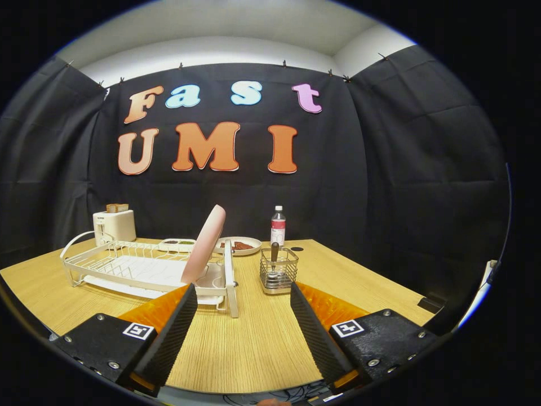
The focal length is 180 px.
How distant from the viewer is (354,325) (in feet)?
0.221

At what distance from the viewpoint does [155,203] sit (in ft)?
2.678

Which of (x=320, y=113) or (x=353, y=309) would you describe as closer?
(x=353, y=309)

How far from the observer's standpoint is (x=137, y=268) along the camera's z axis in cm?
38.4

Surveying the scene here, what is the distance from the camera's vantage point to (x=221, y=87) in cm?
87.9

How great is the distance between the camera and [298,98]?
0.953 m

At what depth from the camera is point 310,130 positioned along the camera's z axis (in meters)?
0.959

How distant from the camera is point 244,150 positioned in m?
0.895

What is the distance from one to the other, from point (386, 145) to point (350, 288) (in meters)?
0.931

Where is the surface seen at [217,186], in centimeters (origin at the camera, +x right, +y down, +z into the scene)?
(-25.7, -9.2, 87.1)

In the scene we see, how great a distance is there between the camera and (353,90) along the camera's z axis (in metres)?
0.969

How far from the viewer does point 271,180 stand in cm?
91.7

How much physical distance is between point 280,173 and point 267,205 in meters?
0.195

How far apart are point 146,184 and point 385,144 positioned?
4.451ft

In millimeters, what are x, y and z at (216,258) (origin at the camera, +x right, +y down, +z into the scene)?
(-171, 205, 549)

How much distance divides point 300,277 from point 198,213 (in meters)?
0.621

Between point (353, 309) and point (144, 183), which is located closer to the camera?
point (353, 309)

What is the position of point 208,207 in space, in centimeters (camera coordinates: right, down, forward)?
(-29.9, 2.6, 86.4)

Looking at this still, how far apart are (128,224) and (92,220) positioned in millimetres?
484

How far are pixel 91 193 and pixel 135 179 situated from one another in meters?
0.382
